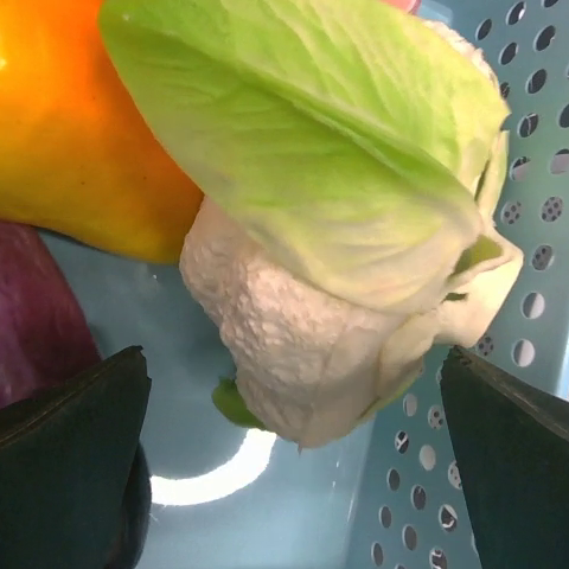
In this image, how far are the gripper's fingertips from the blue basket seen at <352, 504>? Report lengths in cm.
10 cm.

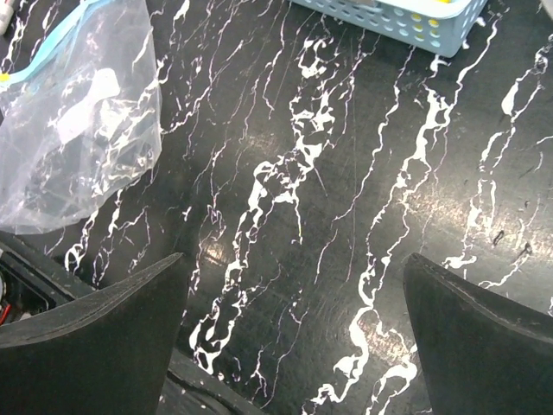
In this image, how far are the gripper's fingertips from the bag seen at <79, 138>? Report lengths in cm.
45 cm.

